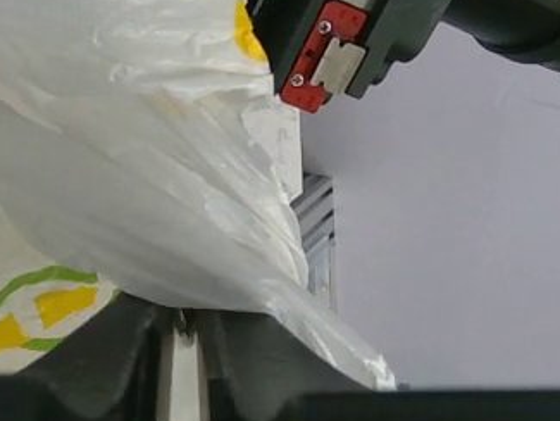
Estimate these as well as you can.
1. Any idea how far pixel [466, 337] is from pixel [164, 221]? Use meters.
Approximately 0.773 meters.
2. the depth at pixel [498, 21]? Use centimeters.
Approximately 14.1 centimeters.
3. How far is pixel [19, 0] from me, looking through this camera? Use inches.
Approximately 3.2 inches.
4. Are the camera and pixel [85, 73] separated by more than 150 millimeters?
No.
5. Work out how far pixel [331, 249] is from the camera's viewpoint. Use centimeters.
Approximately 85.3 centimeters.
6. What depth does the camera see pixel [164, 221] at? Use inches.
Approximately 3.8 inches.
